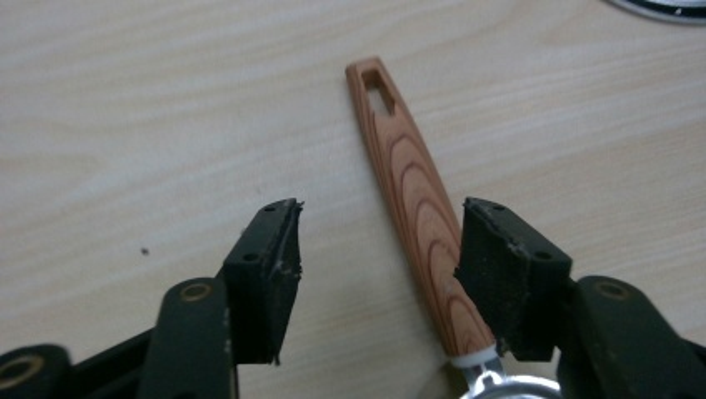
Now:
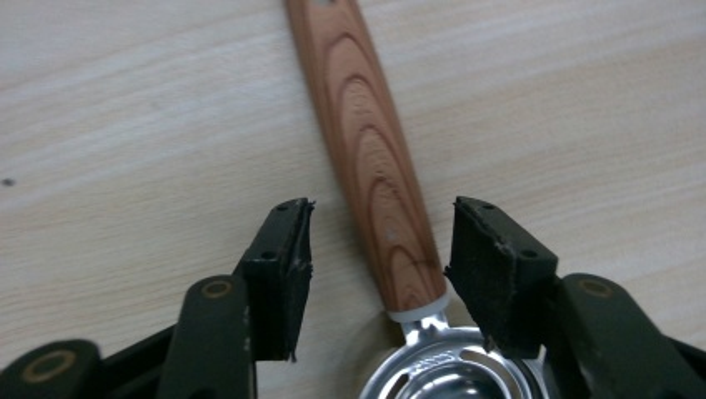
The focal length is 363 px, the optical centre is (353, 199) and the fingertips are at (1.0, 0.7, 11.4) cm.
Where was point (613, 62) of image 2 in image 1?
[614, 147]
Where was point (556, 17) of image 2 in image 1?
[561, 116]
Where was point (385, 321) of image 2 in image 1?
[449, 373]
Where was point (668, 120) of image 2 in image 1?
[673, 189]
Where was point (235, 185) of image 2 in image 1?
[317, 252]
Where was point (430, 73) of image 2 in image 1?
[468, 161]
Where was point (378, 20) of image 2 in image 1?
[426, 125]
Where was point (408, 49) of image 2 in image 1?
[450, 144]
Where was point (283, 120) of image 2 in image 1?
[356, 199]
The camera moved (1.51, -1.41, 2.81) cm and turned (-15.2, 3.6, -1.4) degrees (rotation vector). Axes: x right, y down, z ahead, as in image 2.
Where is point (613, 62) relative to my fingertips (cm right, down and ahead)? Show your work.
Match in image 1: (614, 147)
Lens distortion: small
With the camera's turn undone = (614, 147) rotated by (15.2, -3.6, 1.4) degrees = (601, 54)
Parallax in x = 601 - 613 = -12 px
Pixels from centre = 601 - 353 = 248 px
Depth = (focal length * move right - pixels from centre * move ahead) / parallax = (363 * 1.51 - 248 * 2.81) / (-12) = (548.13 - 696.88) / (-12) = -148.75 / (-12) = 12.4 cm
Right of the camera ≈ 9.0 cm
Down from the camera ≈ -4.8 cm
From the fingertips = (right, down, depth) - fingertips = (9.0, -4.8, 12.4) - (1.0, 0.7, 11.4) = (8.0, -5.5, 1.0) cm
Between the fingers? no
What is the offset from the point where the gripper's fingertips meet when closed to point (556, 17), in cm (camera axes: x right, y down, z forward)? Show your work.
Match in image 1: (561, 116)
Lens distortion: small
With the camera's turn undone = (561, 116) rotated by (15.2, -3.6, 1.4) degrees = (554, 16)
Parallax in x = 554 - 556 = -2 px, too small to triangulate
Depth by eye ≈ 12.3 cm
Right of the camera ≈ 7.0 cm
Down from the camera ≈ -6.3 cm
From the fingertips = (right, down, depth) - fingertips = (7.0, -6.3, 12.3) - (1.0, 0.7, 11.4) = (6.0, -7.0, 0.9) cm
Between the fingers? no
